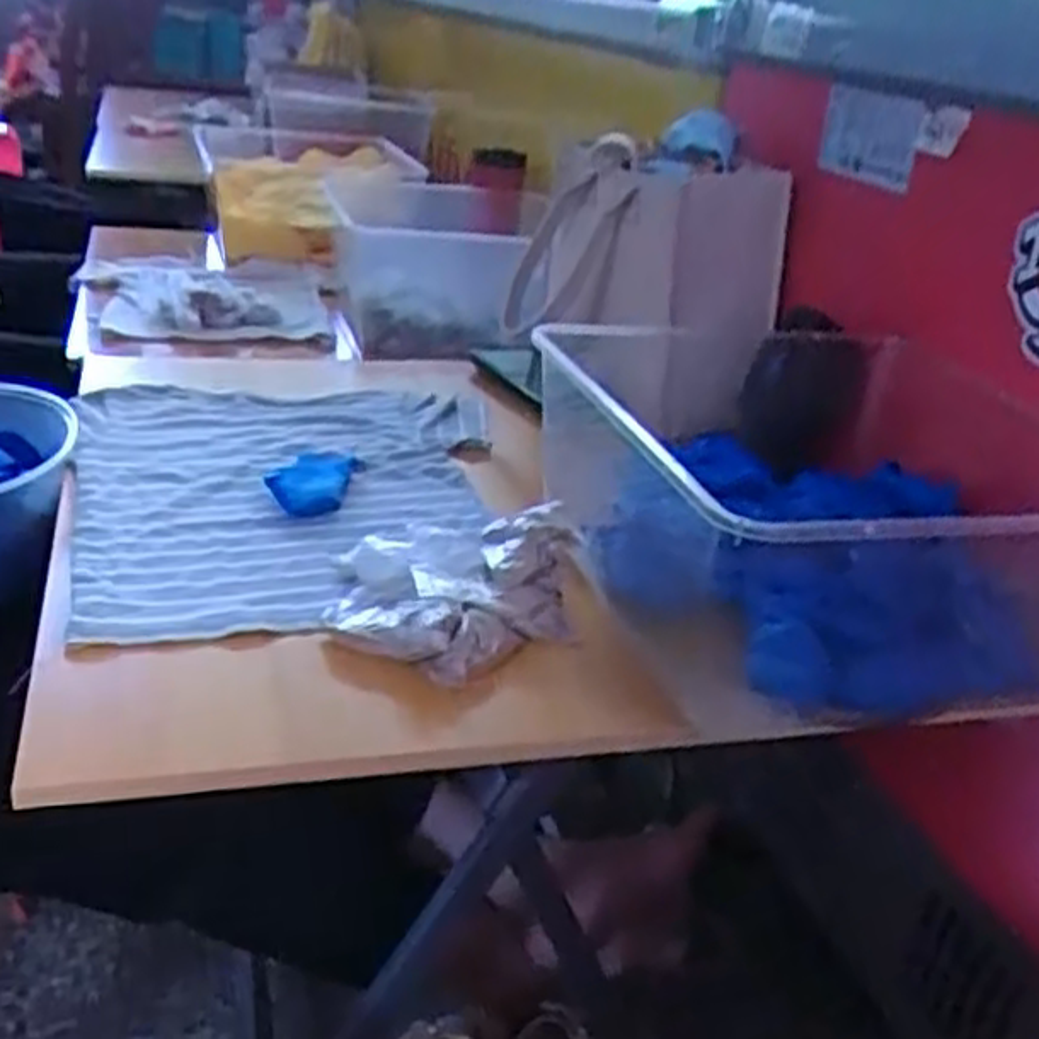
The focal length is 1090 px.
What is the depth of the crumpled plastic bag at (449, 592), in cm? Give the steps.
Edge pixels: (325, 625), (562, 581)
Physical size ~ 14.0 cm
Apparent size = sqrt((562 - 325)**2 + (625 - 581)**2) = 241 px
Depth = focal length * physical size / apparent size = 1090 * 14.0 / 241 = 63.3 cm
